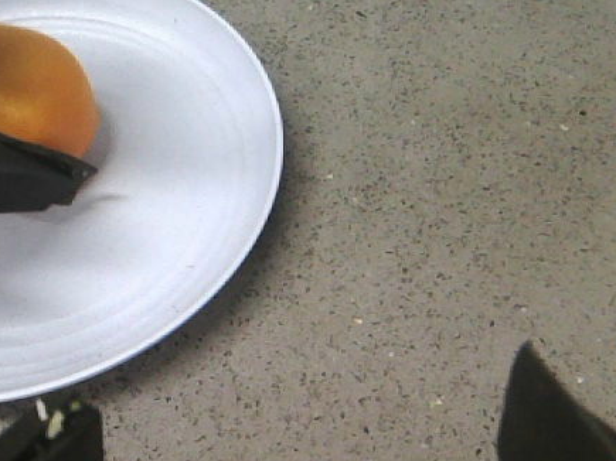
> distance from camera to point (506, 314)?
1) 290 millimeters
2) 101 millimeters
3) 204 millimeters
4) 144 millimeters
1)
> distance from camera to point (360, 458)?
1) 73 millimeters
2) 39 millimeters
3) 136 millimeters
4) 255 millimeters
4)
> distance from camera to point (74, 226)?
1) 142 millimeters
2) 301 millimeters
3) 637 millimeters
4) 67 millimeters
2)
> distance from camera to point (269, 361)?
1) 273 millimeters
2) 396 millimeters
1)
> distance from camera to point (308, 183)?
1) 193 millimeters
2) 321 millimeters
2)
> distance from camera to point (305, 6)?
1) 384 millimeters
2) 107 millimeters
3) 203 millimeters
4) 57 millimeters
1)
